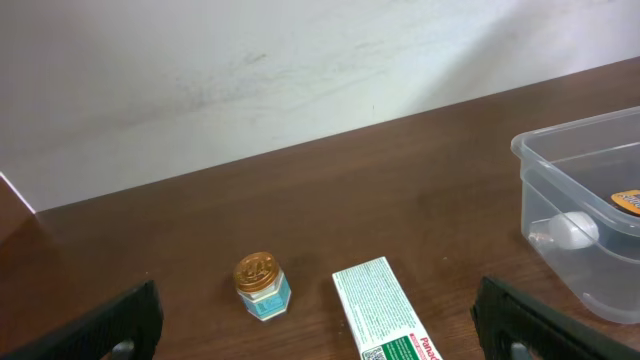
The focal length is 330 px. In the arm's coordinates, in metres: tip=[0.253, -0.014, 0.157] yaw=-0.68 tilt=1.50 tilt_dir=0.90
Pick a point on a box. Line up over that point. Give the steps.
Box: at (392, 338)
Going straight down, the gripper lands: below the picture
Error right in the picture ≈ 0.020 m
Error up in the picture ≈ 0.072 m
Picture right, in the arm's axes = (cos(yaw), sin(yaw)) = (cos(-0.68), sin(-0.68)) = (0.778, -0.629)
Picture up, in the arm's axes = (-sin(yaw), cos(yaw)) = (0.629, 0.778)
Move = error right × picture right + error up × picture up = 0.020 × (0.778, -0.629) + 0.072 × (0.629, 0.778) = (0.061, 0.043) m
Target = tip + move = (0.253, -0.014) + (0.061, 0.043) = (0.314, 0.029) m
Length of the move = √(0.061² + 0.043²) = 0.075 m
Already lined up (within 0.02 m)? 0.075 ≥ 0.02, so no
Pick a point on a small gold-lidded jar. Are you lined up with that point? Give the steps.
Small gold-lidded jar: at (258, 275)
Going straight down, the gripper lands: below the picture
Error right in the picture ≈ -0.082 m
Error up in the picture ≈ 0.136 m
Picture right, in the arm's axes = (cos(yaw), sin(yaw)) = (cos(-0.68), sin(-0.68)) = (0.778, -0.629)
Picture up, in the arm's axes = (-sin(yaw), cos(yaw)) = (0.629, 0.778)
Move = error right × picture right + error up × picture up = -0.082 × (0.778, -0.629) + 0.136 × (0.629, 0.778) = (0.022, 0.157) m
Target = tip + move = (0.253, -0.014) + (0.022, 0.157) = (0.275, 0.143) m
Length of the move = √(0.022² + 0.157²) = 0.159 m
Lined up (within 0.02 m)? 0.159 ≥ 0.02, so no
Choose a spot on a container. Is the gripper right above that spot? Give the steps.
Container: at (578, 155)
Going straight down, the gripper lands: below the picture
Error right in the picture ≈ 0.210 m
Error up in the picture ≈ 0.188 m
Picture right, in the arm's axes = (cos(yaw), sin(yaw)) = (cos(-0.68), sin(-0.68)) = (0.778, -0.629)
Picture up, in the arm's axes = (-sin(yaw), cos(yaw)) = (0.629, 0.778)
Move = error right × picture right + error up × picture up = 0.210 × (0.778, -0.629) + 0.188 × (0.629, 0.778) = (0.282, 0.014) m
Target = tip + move = (0.253, -0.014) + (0.282, 0.014) = (0.535, 0.000) m
Length of the move = √(0.282² + 0.014²) = 0.282 m
Lined up (within 0.02 m)? 0.282 ≥ 0.02, so no
